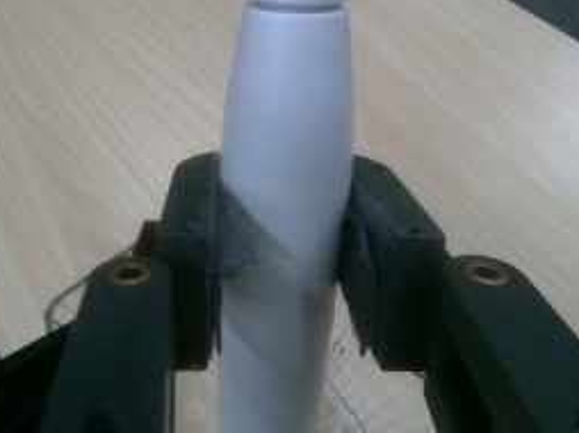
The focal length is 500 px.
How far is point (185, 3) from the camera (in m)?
0.392
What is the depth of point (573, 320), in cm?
24.4
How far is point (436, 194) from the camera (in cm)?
28.6
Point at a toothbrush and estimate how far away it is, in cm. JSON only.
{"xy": [288, 124], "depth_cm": 8.1}
